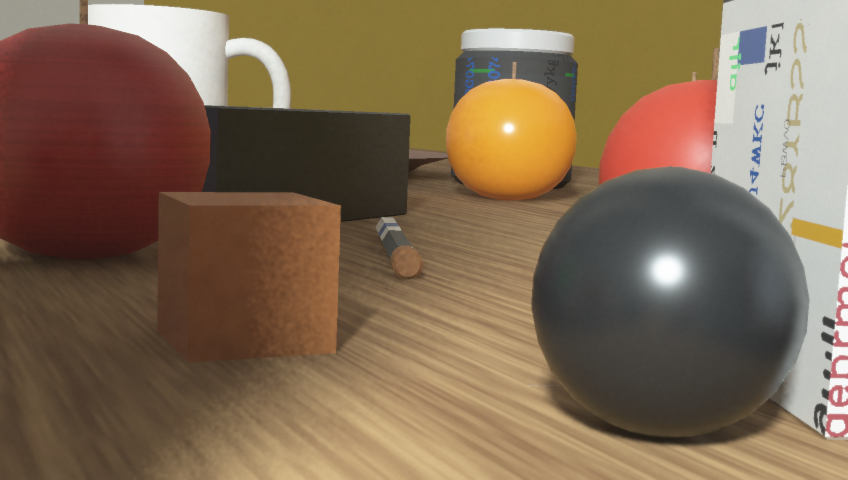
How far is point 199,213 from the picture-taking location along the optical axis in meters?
0.200

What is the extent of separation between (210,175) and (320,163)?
0.211 feet

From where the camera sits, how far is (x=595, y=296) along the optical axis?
0.497 ft

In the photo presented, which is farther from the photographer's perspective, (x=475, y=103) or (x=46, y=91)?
(x=475, y=103)

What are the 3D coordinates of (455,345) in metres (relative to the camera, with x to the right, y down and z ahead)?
(0.007, 0.023, 0.228)

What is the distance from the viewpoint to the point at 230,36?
532.5cm

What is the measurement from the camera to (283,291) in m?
0.209

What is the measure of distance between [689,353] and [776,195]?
5.7cm

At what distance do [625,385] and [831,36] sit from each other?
6.8 centimetres

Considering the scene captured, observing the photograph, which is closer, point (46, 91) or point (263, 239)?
point (263, 239)

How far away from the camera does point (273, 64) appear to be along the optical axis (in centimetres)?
59.5

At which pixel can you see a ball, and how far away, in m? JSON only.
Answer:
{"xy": [670, 302], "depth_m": 0.147}

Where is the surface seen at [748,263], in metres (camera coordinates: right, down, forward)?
(0.046, 0.003, 0.149)

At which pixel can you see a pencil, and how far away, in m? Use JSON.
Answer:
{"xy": [399, 249], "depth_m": 0.318}

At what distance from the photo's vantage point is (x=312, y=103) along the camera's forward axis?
5.043m

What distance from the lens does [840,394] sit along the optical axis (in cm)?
16.8

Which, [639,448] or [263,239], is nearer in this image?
[639,448]

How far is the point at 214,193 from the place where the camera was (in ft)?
0.750

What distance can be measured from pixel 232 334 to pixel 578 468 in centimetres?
8.2
